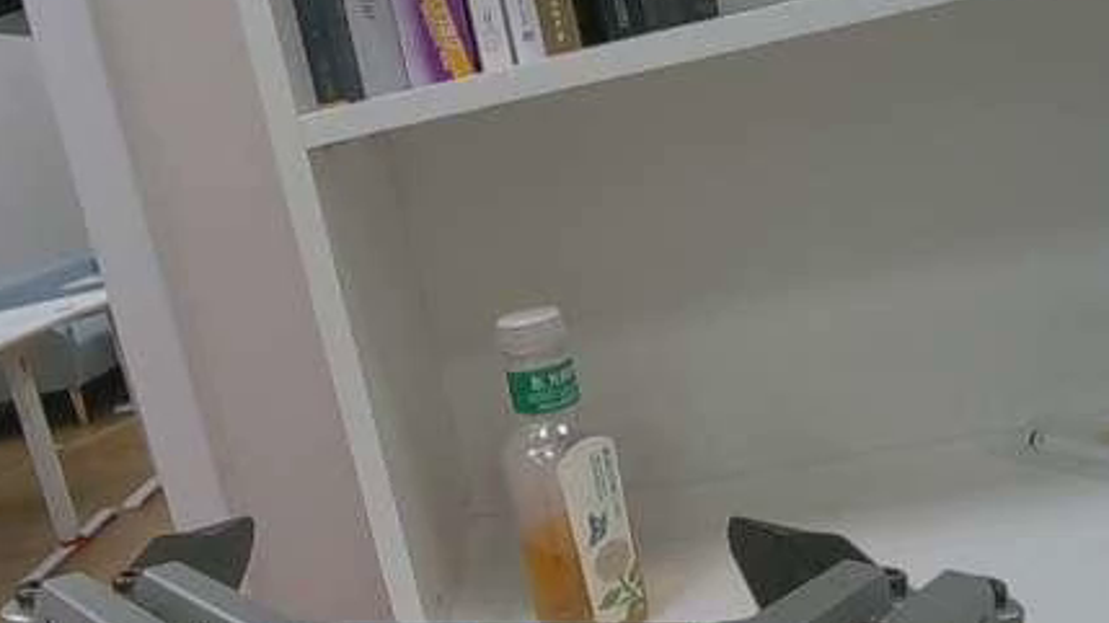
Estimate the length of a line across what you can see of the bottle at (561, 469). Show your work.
Actual span ~ 6.4 cm
Opposite edges: (509, 481), (617, 458)
Span in the image = sqrt((617 - 509)**2 + (481 - 458)**2) = 110 px
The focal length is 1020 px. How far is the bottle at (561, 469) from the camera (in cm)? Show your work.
Distance from the camera = focal length * actual span / span in the image = 1020 * 6.4 / 110 = 59.3 cm
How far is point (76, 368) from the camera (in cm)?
480.5
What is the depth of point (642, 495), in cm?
79.4
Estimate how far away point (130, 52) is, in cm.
79.1
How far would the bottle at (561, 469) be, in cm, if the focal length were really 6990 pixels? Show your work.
Distance from the camera = focal length * actual span / span in the image = 6990 * 6.4 / 110 = 406.7 cm
